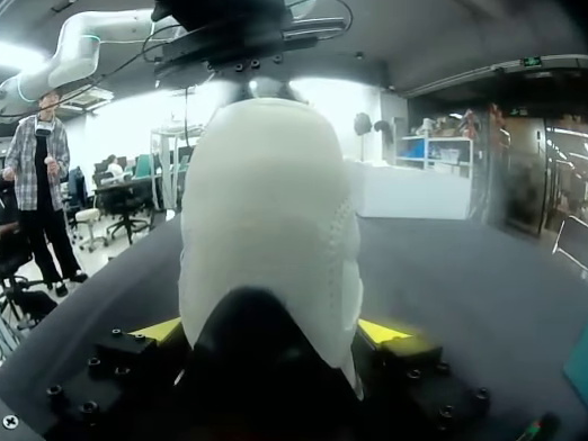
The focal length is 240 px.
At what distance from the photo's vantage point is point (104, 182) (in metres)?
1.672

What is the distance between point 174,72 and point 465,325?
11.00 inches

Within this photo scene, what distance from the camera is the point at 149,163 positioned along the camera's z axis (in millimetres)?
1951

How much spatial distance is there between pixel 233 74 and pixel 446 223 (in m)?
0.469

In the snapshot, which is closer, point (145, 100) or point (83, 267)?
point (83, 267)

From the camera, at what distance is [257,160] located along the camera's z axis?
0.067 m

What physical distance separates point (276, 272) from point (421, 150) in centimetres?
461.9

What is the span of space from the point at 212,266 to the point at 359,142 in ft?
16.903

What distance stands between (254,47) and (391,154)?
17.207 feet

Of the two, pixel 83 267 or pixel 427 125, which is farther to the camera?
pixel 427 125

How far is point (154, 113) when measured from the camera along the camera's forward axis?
3.686 metres

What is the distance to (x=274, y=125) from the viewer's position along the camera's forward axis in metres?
0.070

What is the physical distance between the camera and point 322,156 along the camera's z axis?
0.237ft

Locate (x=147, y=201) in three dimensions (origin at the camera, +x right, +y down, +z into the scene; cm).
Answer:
(-163.8, -23.5, 230.6)

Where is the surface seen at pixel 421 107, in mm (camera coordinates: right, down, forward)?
(2822, -2491, 4232)

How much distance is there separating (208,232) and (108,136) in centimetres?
540.9

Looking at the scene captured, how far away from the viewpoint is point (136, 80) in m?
3.279

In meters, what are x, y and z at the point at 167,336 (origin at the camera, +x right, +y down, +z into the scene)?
(-0.050, 0.046, 0.076)

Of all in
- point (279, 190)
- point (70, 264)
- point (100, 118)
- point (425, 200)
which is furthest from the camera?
point (100, 118)

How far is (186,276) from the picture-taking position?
7.2 centimetres

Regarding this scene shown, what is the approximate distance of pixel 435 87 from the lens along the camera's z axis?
11.169ft

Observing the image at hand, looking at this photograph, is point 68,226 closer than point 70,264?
No

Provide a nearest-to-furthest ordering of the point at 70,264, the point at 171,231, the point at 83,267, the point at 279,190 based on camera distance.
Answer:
the point at 279,190, the point at 171,231, the point at 70,264, the point at 83,267
